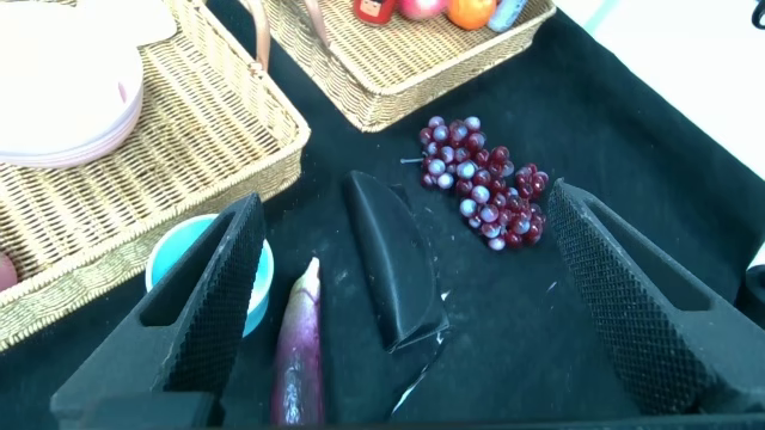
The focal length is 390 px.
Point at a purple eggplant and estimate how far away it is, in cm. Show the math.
Pixel: (299, 387)
Edges: (277, 341), (319, 341)
Apparent size = 319 - 277 = 42 px
Actual size ≈ 3.3 cm
Distance from the camera = focal length * actual size / apparent size = 390 * 3.3 / 42 = 30.6 cm
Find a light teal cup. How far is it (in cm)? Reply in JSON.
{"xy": [184, 233], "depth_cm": 26.3}
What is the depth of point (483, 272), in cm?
41.7
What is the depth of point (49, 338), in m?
0.290
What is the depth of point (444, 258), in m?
0.412
